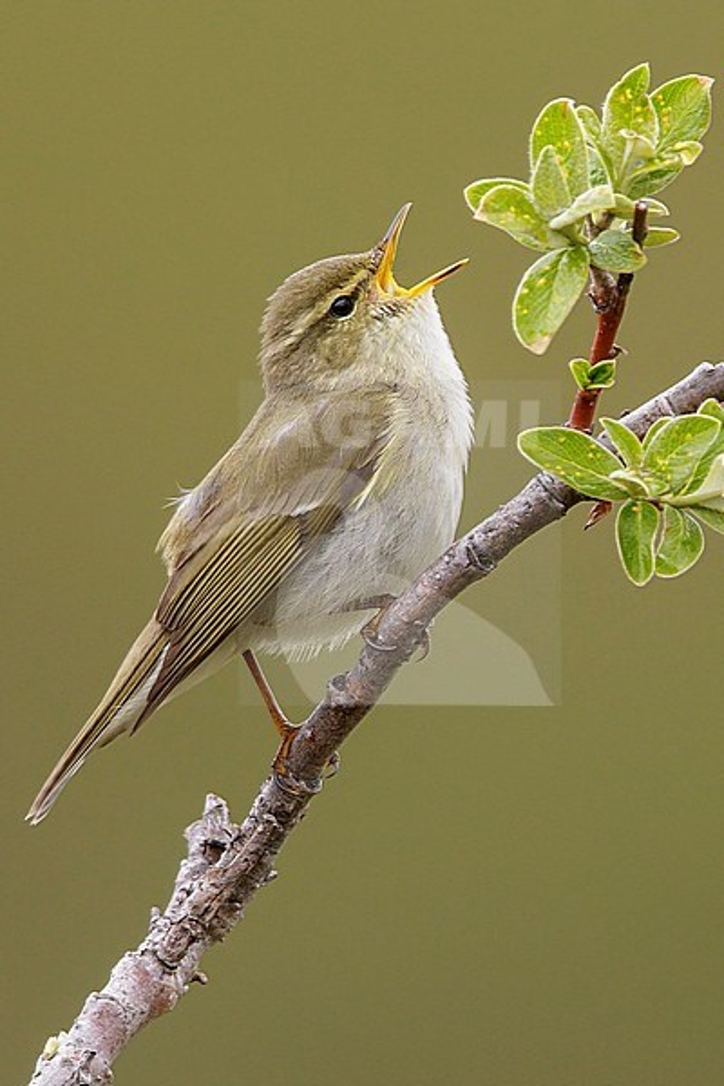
How broad is the brown branch at [607, 323]? Use a full sentence.
To grasp the brown branch at [607, 323], the gripper must open about 0.4cm.
What is the real-world size of the green foliage sprig at [592, 190] at its longest? Use a full sentence.
The longest measurement of the green foliage sprig at [592, 190] is around 4.3cm.
How long do you think the brown branch at [607, 323] is? Tell me briefly.
End to end, the brown branch at [607, 323] spans about 3.6cm.
the depth at the green foliage sprig at [592, 190]? Use a full sentence.
The distance from the camera to the green foliage sprig at [592, 190] comes out to 32.8cm.
